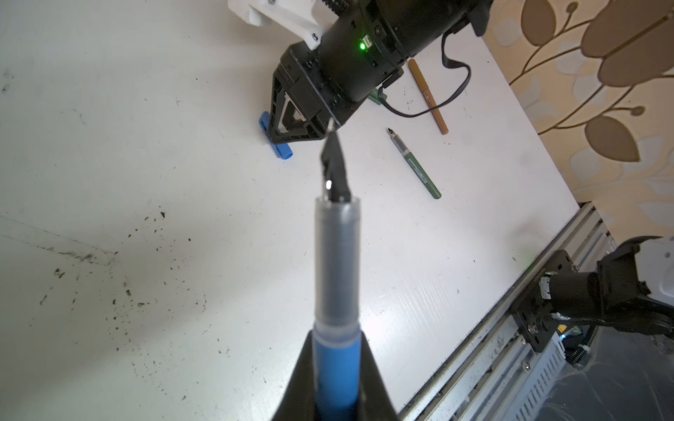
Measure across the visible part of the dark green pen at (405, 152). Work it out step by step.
Real span ~ 12.6 cm
Edge pixels: (387, 128), (439, 198)
Span in the image = sqrt((439 - 387)**2 + (198 - 128)**2) = 87 px
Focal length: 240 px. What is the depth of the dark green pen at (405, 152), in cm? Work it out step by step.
Depth = focal length * real span / span in the image = 240 * 12.6 / 87 = 34.8 cm
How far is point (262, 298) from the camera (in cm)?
23.6
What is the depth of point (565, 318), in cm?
36.1
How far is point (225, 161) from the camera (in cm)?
25.9
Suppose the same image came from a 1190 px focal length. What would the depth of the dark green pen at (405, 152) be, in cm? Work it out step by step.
Depth = focal length * real span / span in the image = 1190 * 12.6 / 87 = 172.3 cm
